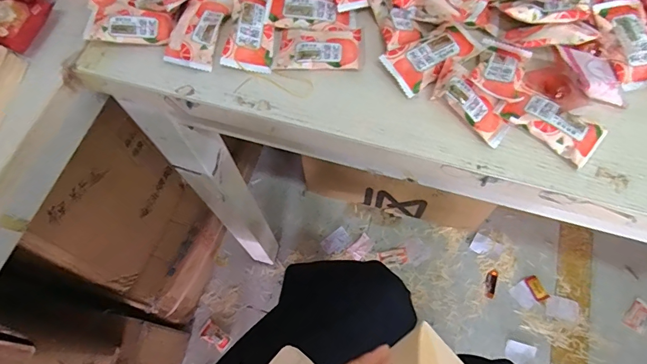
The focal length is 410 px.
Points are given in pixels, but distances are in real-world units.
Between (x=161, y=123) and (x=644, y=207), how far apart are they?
404 mm

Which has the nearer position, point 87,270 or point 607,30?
point 607,30

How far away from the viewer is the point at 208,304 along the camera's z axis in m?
0.953

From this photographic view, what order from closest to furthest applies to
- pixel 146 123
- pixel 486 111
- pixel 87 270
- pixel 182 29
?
pixel 486 111
pixel 182 29
pixel 146 123
pixel 87 270

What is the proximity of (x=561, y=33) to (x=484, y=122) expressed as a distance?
9.5 cm

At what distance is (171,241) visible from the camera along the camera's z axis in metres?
0.793

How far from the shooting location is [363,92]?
31.9 cm

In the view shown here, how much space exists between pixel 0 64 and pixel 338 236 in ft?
2.556

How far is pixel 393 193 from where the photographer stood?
0.943 metres

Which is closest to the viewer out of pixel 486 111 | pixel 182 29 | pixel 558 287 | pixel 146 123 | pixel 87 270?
pixel 486 111

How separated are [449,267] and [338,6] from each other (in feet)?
2.565

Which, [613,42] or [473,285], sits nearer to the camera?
[613,42]

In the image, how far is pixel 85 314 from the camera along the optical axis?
0.692 metres

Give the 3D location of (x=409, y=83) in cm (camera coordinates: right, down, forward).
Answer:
(6.6, -7.5, 31.7)

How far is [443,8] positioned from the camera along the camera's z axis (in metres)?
0.313

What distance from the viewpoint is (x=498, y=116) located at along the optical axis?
30.4 centimetres

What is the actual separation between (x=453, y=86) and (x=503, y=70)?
38 millimetres

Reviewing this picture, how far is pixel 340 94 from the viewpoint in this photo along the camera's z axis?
1.047ft

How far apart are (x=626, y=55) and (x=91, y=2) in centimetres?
43.0

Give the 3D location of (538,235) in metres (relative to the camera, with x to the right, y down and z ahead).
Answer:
(0.521, 0.130, 1.005)

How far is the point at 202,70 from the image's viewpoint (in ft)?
1.084

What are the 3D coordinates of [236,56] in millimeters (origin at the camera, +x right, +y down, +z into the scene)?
(-69, -100, 328)
